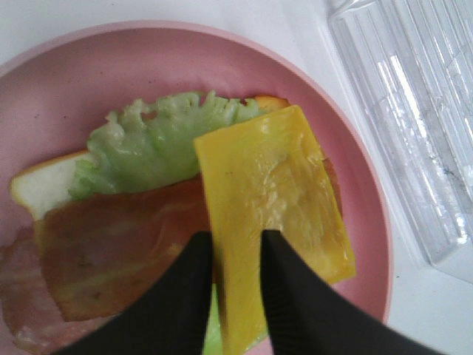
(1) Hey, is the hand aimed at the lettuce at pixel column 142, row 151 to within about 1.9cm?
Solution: no
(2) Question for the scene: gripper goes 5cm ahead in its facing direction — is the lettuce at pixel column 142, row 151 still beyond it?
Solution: no
